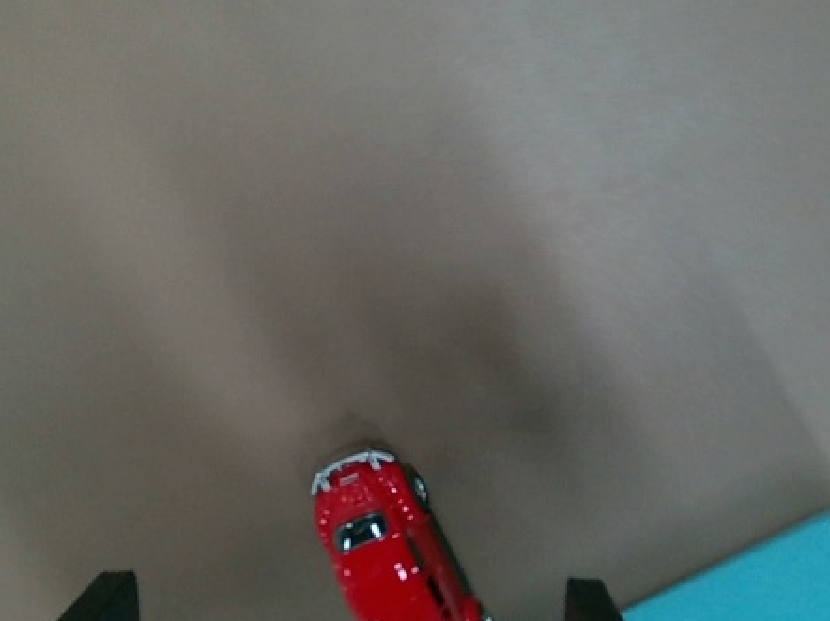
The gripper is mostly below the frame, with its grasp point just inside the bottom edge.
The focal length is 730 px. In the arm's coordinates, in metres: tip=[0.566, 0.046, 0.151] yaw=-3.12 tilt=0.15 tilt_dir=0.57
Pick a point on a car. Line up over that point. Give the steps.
Car: at (404, 582)
Spot straight below the gripper: (422, 405)
Offset right in the picture: about -0.003 m
Offset up in the picture: about -0.060 m
Picture right, in the arm's axes = (cos(yaw), sin(yaw)) = (cos(-3.12), sin(-3.12)) = (-1.000, -0.022)
Picture up, in the arm's axes = (-sin(yaw), cos(yaw)) = (0.022, -1.000)
Move = offset right * picture right + offset up * picture up = -0.003 * (-1.000, -0.022) + (-0.060) * (0.022, -1.000) = (0.002, 0.060) m
New position = tip + move = (0.566, 0.046) + (0.002, 0.060) = (0.568, 0.106) m
Distance to move = sqrt(0.002^2 + 0.060^2) = 0.060 m
Lined up before moving (within 0.02 m)? 0.060 >= 0.02, so no
